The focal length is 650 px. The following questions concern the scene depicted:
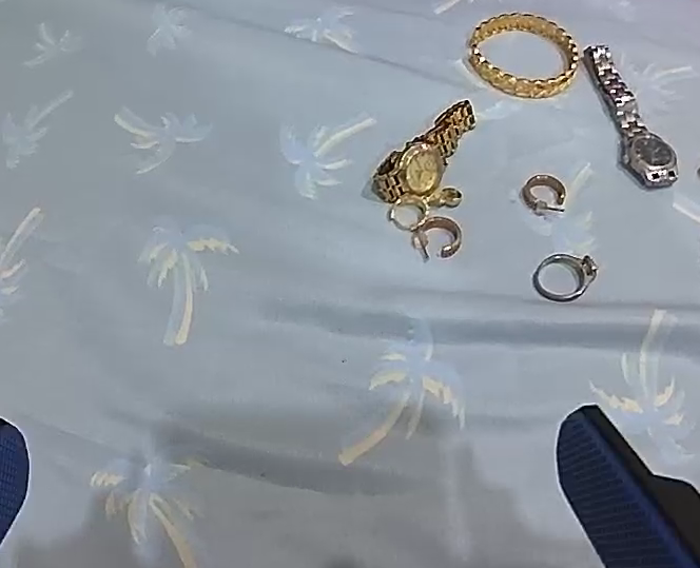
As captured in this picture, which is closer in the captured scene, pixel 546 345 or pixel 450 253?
pixel 546 345

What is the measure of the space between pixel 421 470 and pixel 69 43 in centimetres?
31.2

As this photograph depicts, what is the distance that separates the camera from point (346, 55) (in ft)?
1.038

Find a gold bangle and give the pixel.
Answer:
[524, 54]

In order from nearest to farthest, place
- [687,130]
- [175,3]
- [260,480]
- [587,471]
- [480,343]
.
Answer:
[587,471] < [260,480] < [480,343] < [687,130] < [175,3]

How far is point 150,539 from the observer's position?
0.195m

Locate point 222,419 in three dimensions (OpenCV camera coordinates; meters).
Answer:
(-0.043, 0.047, 0.217)

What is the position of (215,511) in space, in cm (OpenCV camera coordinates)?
(-4.2, 7.5, 20.0)

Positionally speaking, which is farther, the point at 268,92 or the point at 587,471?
the point at 268,92

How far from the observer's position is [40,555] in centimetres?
19.1

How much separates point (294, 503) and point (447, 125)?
6.68 inches

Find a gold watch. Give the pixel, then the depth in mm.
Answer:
(422,159), 260 mm

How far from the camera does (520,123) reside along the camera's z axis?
284mm

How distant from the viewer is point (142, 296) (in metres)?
0.246

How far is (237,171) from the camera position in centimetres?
27.8

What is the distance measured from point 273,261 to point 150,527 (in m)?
0.111

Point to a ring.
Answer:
(564,278)

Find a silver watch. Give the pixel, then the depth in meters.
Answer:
[634, 119], 0.279 meters

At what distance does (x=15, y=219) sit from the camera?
27.1cm

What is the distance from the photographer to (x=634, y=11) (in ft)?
1.082

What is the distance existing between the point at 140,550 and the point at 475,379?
0.413 feet
